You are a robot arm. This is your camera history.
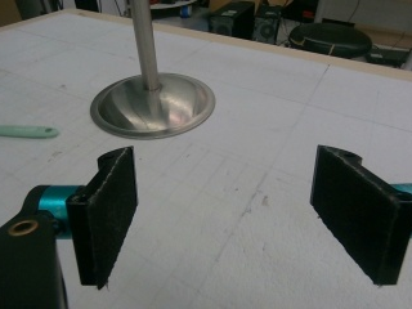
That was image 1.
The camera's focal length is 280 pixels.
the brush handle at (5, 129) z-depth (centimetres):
28.4
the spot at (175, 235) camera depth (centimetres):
20.0
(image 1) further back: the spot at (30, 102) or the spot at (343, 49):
spot at (343, 49)
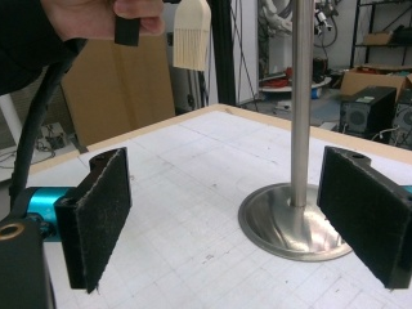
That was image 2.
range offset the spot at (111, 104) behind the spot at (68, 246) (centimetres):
201.2
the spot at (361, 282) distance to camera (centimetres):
26.4
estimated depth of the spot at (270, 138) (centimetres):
57.5
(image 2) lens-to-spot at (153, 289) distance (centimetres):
27.9
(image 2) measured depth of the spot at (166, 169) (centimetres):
50.7
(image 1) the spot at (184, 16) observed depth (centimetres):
292.8
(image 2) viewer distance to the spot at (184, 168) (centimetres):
50.2
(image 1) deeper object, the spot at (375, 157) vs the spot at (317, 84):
spot at (317, 84)
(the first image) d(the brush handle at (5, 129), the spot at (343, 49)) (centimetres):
107.9
